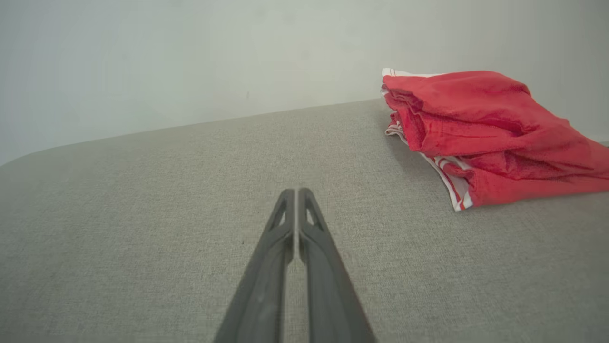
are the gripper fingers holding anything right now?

no, there's nothing between the gripper fingers.

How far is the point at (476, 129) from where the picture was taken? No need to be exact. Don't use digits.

twenty centimetres

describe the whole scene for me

a crumpled pile of red fabric with some white edging sits on a plain grey surface, over at the upper right. two dark gripper fingers reach in from the bottom, close together and empty. behind the surface is a plain pale wall.

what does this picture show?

it shows a gripper's view of a grey, fabric-like surface with a bundle of red and white cloth on it, up against a pale wall.

